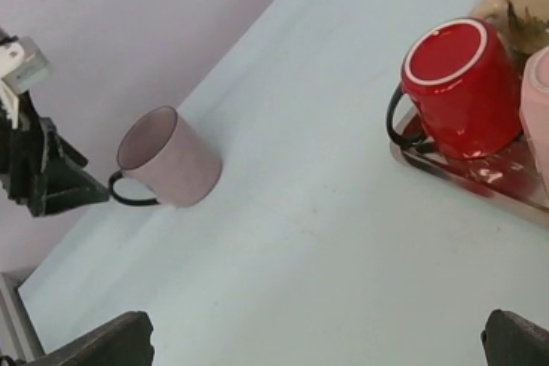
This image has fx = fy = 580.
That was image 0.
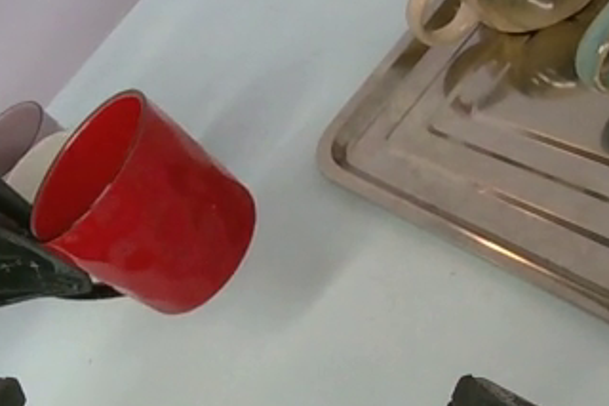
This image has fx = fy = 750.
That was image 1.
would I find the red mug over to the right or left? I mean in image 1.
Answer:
Left.
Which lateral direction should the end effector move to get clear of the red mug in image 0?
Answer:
Left.
